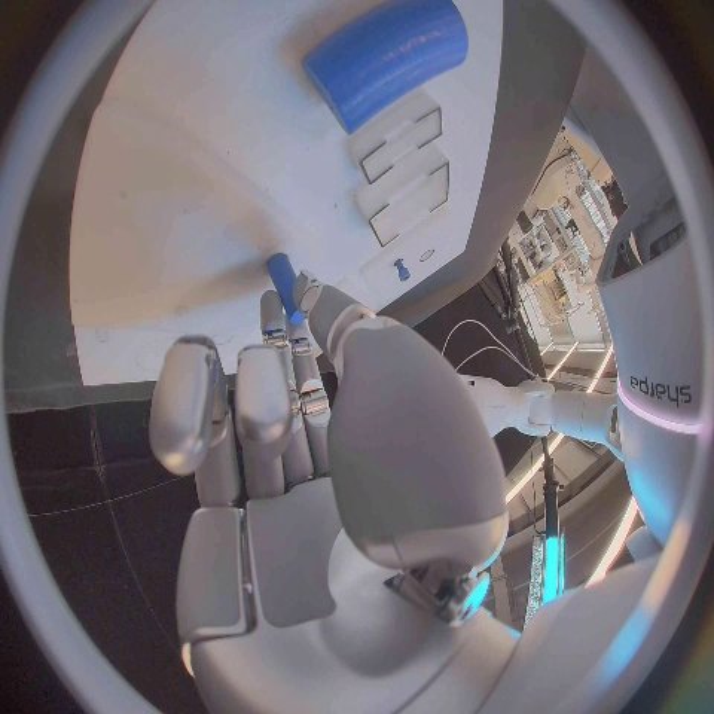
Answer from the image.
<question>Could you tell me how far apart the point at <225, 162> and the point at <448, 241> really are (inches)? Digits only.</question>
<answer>10.8</answer>
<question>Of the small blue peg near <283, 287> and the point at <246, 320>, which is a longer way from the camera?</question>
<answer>point at <246, 320></answer>
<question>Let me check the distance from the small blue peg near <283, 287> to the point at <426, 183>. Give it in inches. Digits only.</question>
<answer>4.6</answer>
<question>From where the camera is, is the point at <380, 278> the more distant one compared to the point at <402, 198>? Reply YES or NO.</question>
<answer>YES</answer>
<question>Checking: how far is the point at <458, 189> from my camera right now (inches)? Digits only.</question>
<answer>6.2</answer>
